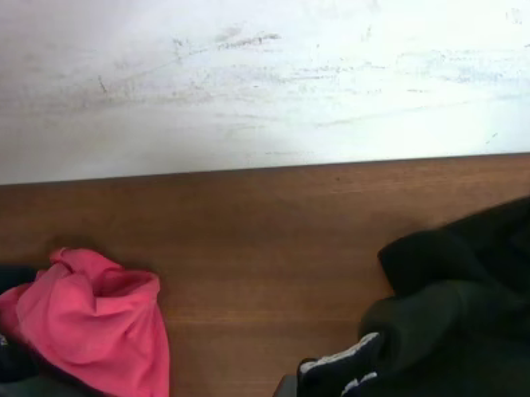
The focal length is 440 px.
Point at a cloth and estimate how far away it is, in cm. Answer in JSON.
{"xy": [83, 314], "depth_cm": 35.3}
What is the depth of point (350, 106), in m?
0.330
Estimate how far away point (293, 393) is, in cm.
8.1
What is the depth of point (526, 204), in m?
0.381
